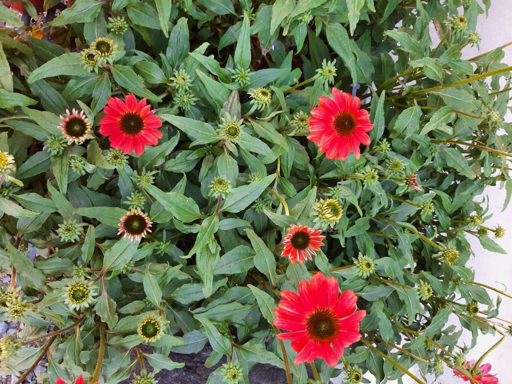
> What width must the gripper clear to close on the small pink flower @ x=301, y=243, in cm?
roughly 4.7 cm
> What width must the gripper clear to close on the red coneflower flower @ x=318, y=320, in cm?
roughly 8.1 cm
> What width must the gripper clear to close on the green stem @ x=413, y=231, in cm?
roughly 0.5 cm
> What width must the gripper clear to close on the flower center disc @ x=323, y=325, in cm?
roughly 3.0 cm
